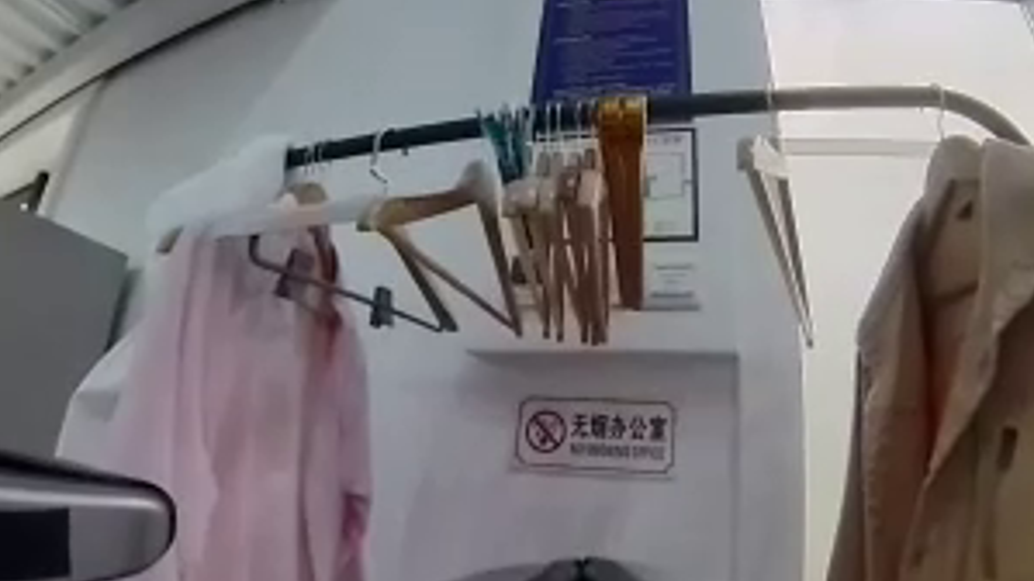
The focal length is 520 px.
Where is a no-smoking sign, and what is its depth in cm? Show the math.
Pixel: (603, 434)
Edge pixels: (513, 435), (675, 440)
Size in the image = sqrt((675 - 513)^2 + (440 - 435)^2) = 162 px
True size: about 25.5 cm
Depth = focal length * true size / size in the image = 520 * 25.5 / 162 = 81.9 cm
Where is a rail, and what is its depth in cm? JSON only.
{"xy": [814, 102], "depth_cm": 50.5}
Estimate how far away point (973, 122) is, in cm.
48.9
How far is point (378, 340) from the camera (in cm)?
93.4
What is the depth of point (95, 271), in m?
1.068
